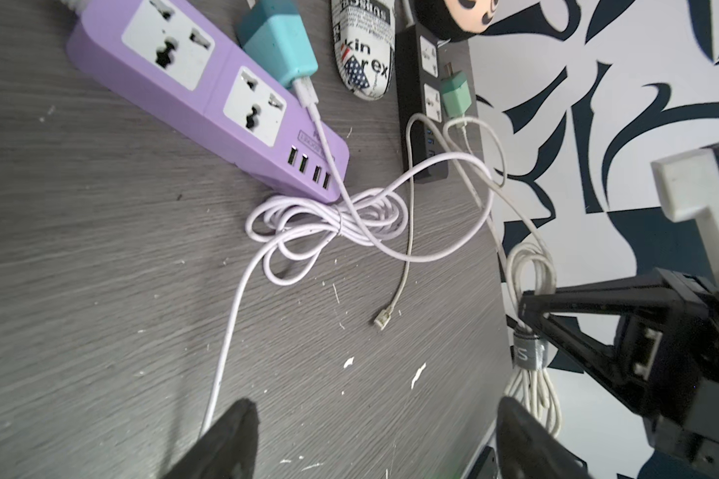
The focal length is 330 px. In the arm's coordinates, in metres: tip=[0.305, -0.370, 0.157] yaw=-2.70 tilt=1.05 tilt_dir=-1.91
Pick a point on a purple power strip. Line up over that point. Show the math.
Purple power strip: pixel (205, 80)
Going straight down, the gripper lands at: (175, 363)
Offset right in the picture ≈ -0.014 m (measured in the arm's xy plane; from this camera angle, the point appears right of the landing spot)
Offset up in the picture ≈ 0.137 m
Picture right, in the arm's axes = (cos(yaw), sin(yaw)) = (cos(-2.70), sin(-2.70)) = (-0.904, -0.427)
Picture up, in the arm's axes = (-sin(yaw), cos(yaw)) = (0.427, -0.904)
Move = offset right · picture right + offset up · picture up = -0.014 · (-0.904, -0.427) + 0.137 · (0.427, -0.904) = (0.071, -0.118) m
Goal = tip + move = (0.305, -0.370) + (0.071, -0.118) = (0.376, -0.488) m
Distance to move = √(0.071² + (-0.118)²) = 0.138 m
Lined up to begin with (within 0.02 m)? 0.138 ≥ 0.02, so no
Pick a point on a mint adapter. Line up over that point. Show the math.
Mint adapter: pixel (455, 90)
Going straight down, the gripper lands at: (175, 363)
Offset right in the picture ≈ 0.286 m
Offset up in the picture ≈ 0.278 m
Picture right, in the arm's axes = (cos(yaw), sin(yaw)) = (cos(-2.70), sin(-2.70)) = (-0.904, -0.427)
Picture up, in the arm's axes = (-sin(yaw), cos(yaw)) = (0.427, -0.904)
Move = offset right · picture right + offset up · picture up = 0.286 · (-0.904, -0.427) + 0.278 · (0.427, -0.904) = (-0.140, -0.373) m
Goal = tip + move = (0.305, -0.370) + (-0.140, -0.373) = (0.165, -0.743) m
Distance to move = √((-0.140)² + (-0.373)²) = 0.398 m
Lined up to begin with (within 0.02 m)? 0.398 ≥ 0.02, so no
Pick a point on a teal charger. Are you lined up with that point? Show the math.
Teal charger: pixel (279, 47)
Going straight down, the gripper lands at: (175, 363)
Offset right in the picture ≈ 0.023 m
Offset up in the picture ≈ 0.173 m
Picture right, in the arm's axes = (cos(yaw), sin(yaw)) = (cos(-2.70), sin(-2.70)) = (-0.904, -0.427)
Picture up, in the arm's axes = (-sin(yaw), cos(yaw)) = (0.427, -0.904)
Move = offset right · picture right + offset up · picture up = 0.023 · (-0.904, -0.427) + 0.173 · (0.427, -0.904) = (0.053, -0.166) m
Goal = tip + move = (0.305, -0.370) + (0.053, -0.166) = (0.358, -0.536) m
Distance to move = √(0.053² + (-0.166)²) = 0.174 m
Lined up (within 0.02 m)? 0.174 ≥ 0.02, so no
